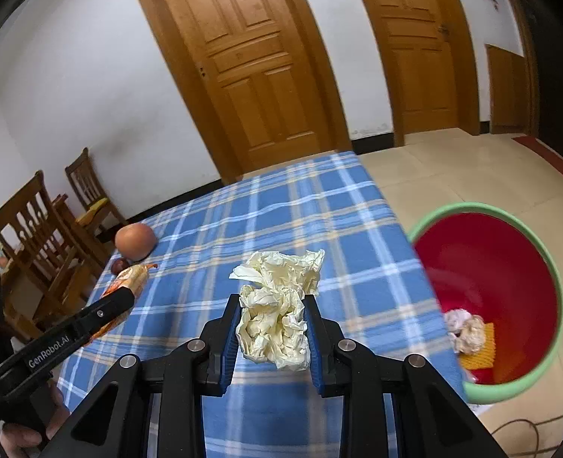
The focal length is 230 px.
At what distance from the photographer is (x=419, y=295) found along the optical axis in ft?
0.57

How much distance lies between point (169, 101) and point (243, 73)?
0.55m

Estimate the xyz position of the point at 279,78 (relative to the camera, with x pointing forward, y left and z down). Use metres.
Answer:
(1.416, 0.006, -1.082)

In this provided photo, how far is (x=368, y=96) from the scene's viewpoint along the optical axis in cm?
130.9

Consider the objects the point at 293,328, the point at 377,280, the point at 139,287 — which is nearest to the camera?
the point at 293,328

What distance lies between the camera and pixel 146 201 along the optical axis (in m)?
1.73

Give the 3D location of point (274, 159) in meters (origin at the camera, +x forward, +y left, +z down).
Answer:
(1.825, 0.051, -0.563)

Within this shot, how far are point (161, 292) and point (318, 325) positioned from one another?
0.885ft

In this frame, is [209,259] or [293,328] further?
[209,259]

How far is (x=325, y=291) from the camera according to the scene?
211 mm

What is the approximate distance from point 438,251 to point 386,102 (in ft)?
4.90

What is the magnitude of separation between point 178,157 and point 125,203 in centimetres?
70.8

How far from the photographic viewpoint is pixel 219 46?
1.23m

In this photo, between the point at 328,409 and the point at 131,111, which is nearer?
the point at 328,409

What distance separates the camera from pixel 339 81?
1.25 m

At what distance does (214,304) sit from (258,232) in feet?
0.37

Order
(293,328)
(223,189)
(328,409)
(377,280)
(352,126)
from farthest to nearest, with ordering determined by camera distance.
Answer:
(352,126), (223,189), (377,280), (328,409), (293,328)

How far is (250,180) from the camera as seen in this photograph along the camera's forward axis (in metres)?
0.44

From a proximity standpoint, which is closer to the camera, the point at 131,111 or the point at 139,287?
the point at 139,287

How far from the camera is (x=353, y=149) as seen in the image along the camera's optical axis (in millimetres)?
1567

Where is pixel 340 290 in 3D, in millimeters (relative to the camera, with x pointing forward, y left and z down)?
(207, -55, 57)

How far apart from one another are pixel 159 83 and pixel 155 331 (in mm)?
1576

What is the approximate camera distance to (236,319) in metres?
0.10
